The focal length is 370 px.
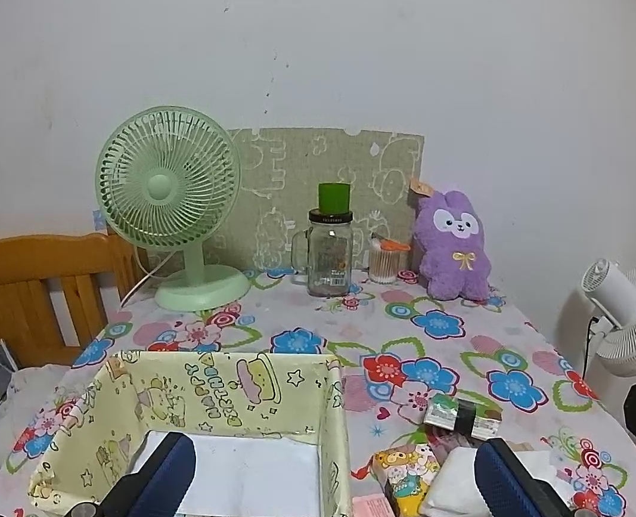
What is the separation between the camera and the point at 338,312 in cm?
56.8

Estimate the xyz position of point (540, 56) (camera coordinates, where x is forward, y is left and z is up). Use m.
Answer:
(0.616, -0.470, 0.479)

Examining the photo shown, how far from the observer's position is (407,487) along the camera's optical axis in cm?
23.1

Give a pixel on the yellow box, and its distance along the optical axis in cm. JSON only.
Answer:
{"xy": [235, 395], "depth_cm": 28.6}

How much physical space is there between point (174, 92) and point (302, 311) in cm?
49.7

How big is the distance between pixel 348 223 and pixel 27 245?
73.5cm

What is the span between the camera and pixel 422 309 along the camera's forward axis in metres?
0.581

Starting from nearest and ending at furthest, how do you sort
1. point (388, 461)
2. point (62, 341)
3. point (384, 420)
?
point (388, 461) → point (384, 420) → point (62, 341)

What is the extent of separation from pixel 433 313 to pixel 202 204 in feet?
1.281

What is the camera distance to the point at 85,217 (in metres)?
0.694

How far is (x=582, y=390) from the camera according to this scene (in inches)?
14.49

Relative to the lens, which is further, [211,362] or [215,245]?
[215,245]

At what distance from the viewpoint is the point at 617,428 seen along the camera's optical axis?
0.292m

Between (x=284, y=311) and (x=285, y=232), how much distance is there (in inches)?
8.42

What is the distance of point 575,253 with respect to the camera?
2.496ft

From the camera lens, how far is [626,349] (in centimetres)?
57.7

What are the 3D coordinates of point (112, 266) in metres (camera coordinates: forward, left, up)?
(0.699, 0.436, 0.001)

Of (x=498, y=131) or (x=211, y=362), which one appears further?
(x=498, y=131)
